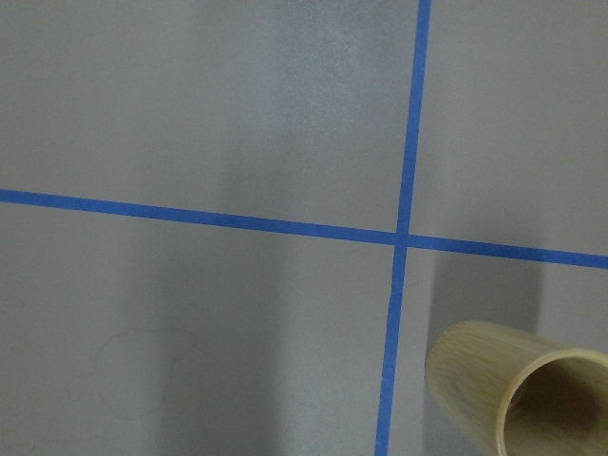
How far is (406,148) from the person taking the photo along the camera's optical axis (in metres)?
0.350

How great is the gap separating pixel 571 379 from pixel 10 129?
447mm

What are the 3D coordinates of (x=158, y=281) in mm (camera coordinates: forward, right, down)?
(346, -116, 43)

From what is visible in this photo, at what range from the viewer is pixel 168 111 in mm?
355

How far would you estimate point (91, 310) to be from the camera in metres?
0.345

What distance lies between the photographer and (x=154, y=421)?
33.8 cm

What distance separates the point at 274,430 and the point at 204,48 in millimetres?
308

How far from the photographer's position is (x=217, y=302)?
1.128 ft

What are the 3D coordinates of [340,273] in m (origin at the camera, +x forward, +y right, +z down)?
(0.344, 0.028, 0.037)

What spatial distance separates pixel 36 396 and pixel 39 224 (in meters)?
0.134

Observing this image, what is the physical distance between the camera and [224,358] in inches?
13.42

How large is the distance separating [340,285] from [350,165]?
0.095 m

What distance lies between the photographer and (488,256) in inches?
13.54

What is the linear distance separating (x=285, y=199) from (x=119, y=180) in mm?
134

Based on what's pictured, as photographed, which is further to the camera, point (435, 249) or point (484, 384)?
point (435, 249)

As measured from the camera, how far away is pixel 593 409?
0.253 m

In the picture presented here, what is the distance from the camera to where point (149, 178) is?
35.1 cm

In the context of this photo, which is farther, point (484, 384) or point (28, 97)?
point (28, 97)

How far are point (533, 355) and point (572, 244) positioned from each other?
163 millimetres

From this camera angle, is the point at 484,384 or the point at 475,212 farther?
the point at 475,212

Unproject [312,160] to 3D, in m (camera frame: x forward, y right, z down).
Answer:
(0.351, 0.005, -0.053)
